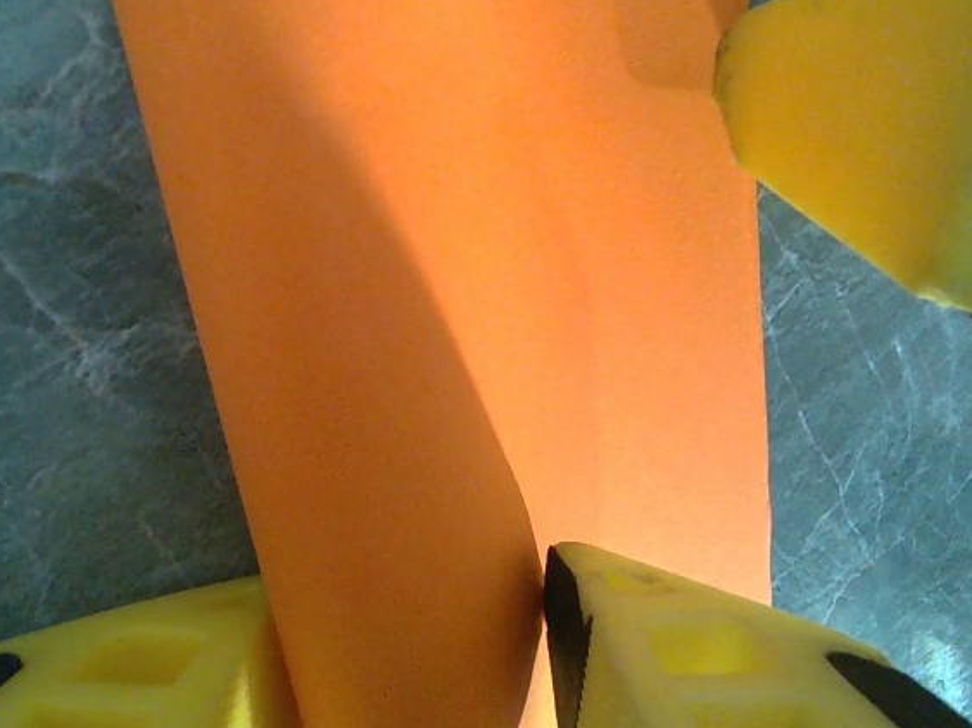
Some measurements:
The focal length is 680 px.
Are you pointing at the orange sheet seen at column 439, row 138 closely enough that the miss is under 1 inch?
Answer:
no
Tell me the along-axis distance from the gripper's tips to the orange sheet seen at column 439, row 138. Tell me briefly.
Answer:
I'd say 0.5 inches.
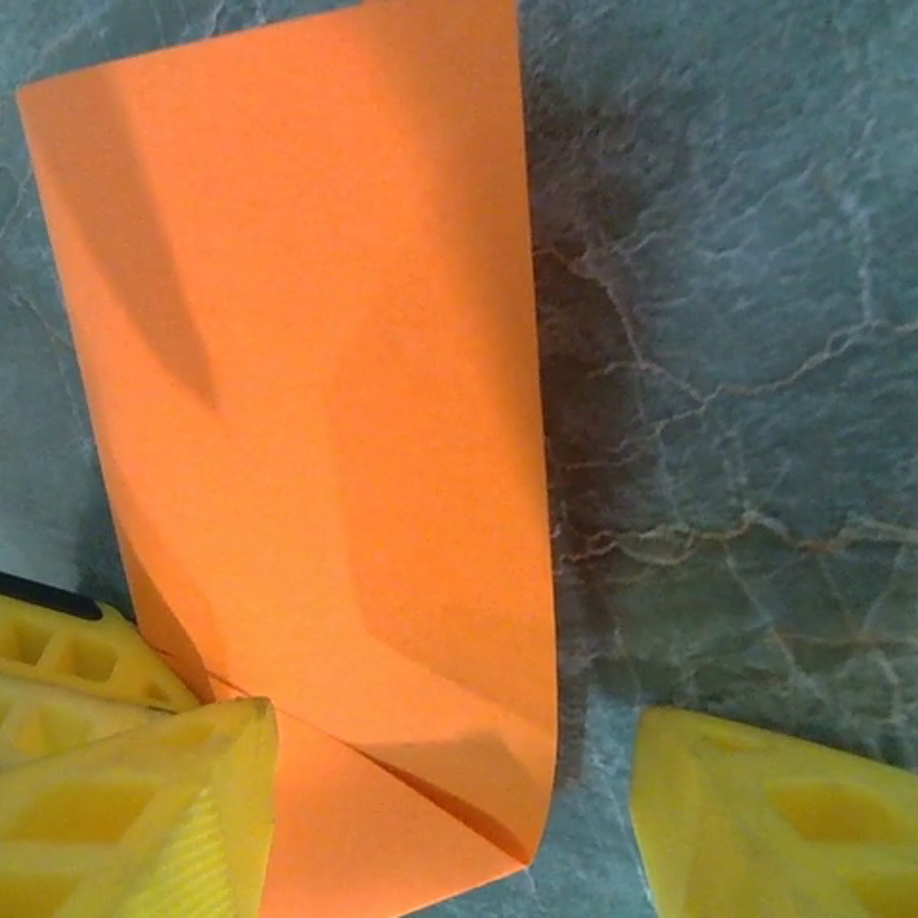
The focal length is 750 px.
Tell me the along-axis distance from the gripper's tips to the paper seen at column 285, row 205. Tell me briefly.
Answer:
I'd say 1.3 inches.
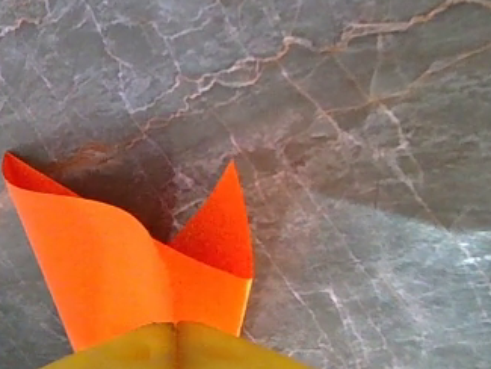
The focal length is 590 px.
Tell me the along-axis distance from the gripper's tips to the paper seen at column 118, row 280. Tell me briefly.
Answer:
I'd say 1.6 inches.
